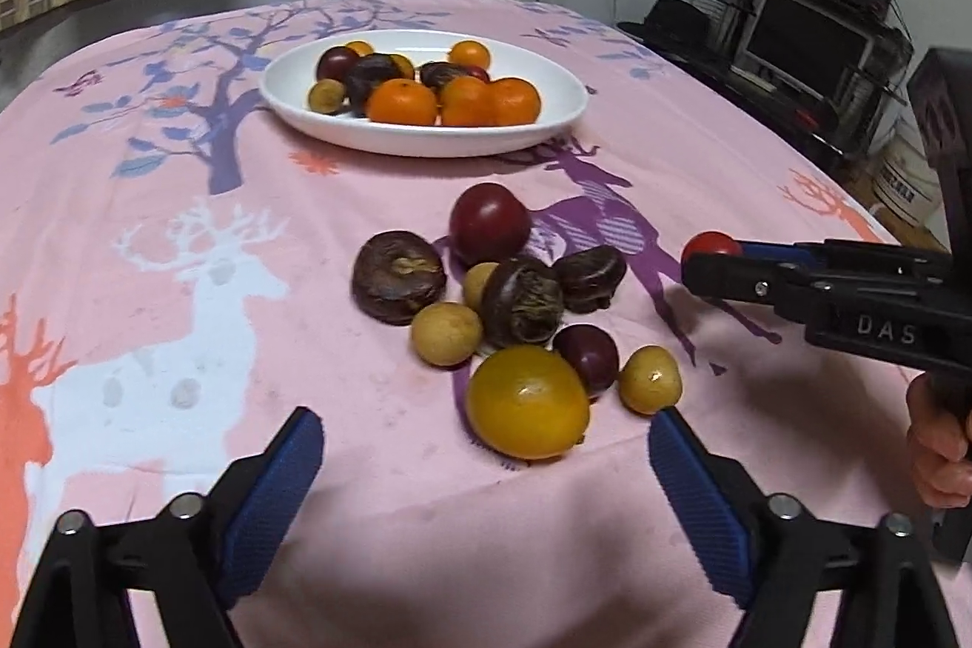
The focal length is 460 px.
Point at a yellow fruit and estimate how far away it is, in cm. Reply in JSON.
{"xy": [528, 402], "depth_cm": 13.8}
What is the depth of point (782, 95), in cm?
95.5
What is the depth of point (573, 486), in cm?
14.8
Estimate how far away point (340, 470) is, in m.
0.140
